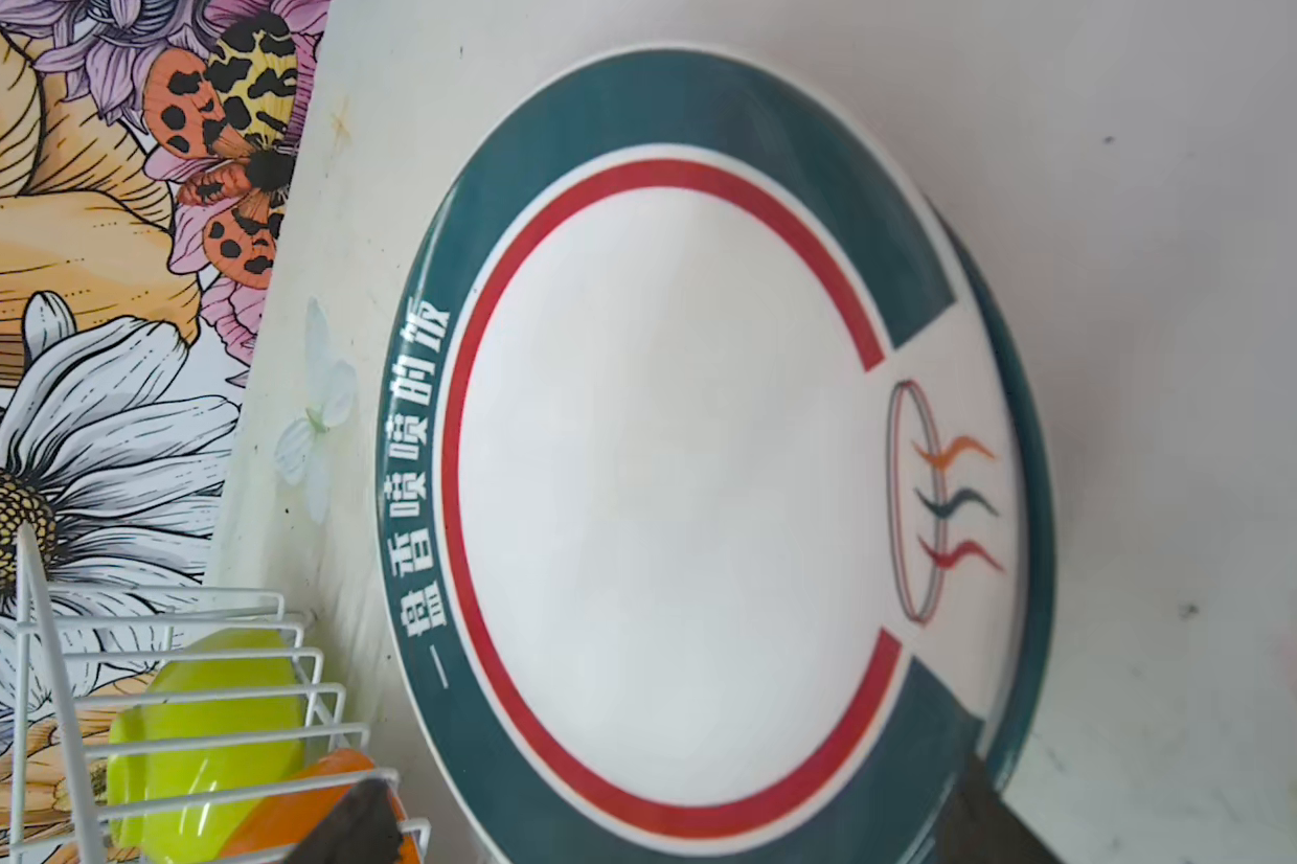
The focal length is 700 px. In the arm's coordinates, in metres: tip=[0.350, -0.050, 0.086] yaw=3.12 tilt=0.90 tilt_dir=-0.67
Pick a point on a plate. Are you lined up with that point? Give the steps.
Plate: at (717, 528)
Going straight down, the gripper lands at: (871, 700)
Offset right in the image ≈ -0.044 m
Offset up in the image ≈ 0.027 m
Image right, in the arm's axes = (cos(yaw), sin(yaw)) = (cos(3.12), sin(3.12)) = (-1.000, 0.022)
Image up, in the arm's axes = (-sin(yaw), cos(yaw)) = (-0.022, -1.000)
Move = offset right × image right + offset up × image up = -0.044 × (-1.000, 0.022) + 0.027 × (-0.022, -1.000) = (0.043, -0.028) m
Goal = tip + move = (0.350, -0.050) + (0.043, -0.028) = (0.393, -0.078) m
Length of the move = √(0.043² + (-0.028)²) = 0.051 m
Lined up (within 0.02 m)? 0.051 ≥ 0.02, so no
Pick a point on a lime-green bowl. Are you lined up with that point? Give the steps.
Lime-green bowl: at (179, 838)
Going straight down, the gripper lands at: (871, 700)
Offset right in the image ≈ -0.283 m
Offset up in the image ≈ -0.106 m
Image right, in the arm's axes = (cos(yaw), sin(yaw)) = (cos(3.12), sin(3.12)) = (-1.000, 0.022)
Image up, in the arm's axes = (-sin(yaw), cos(yaw)) = (-0.022, -1.000)
Move = offset right × image right + offset up × image up = -0.283 × (-1.000, 0.022) + (-0.106) × (-0.022, -1.000) = (0.285, 0.100) m
Goal = tip + move = (0.350, -0.050) + (0.285, 0.100) = (0.635, 0.050) m
Length of the move = √(0.285² + 0.100²) = 0.302 m
Lined up (within 0.02 m)? 0.302 ≥ 0.02, so no
